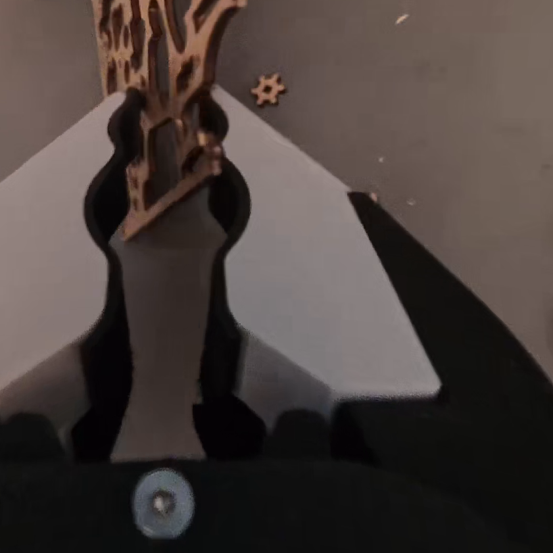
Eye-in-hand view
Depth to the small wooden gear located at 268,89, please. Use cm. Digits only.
17.6
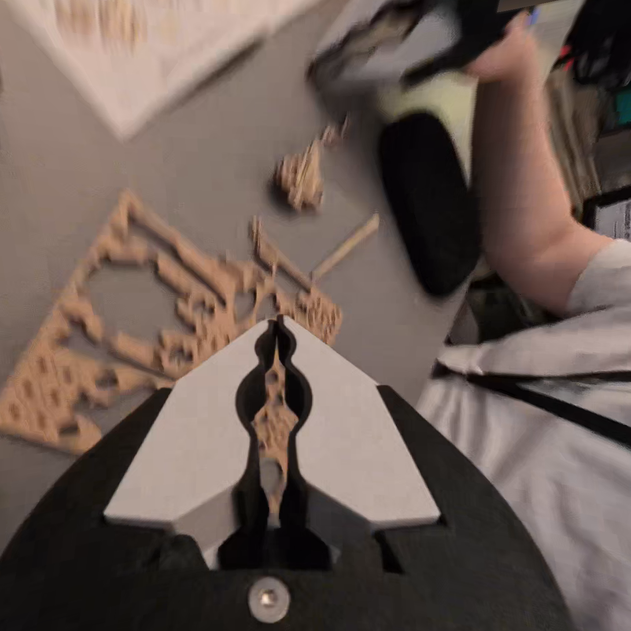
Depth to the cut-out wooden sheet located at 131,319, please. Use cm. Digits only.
19.4
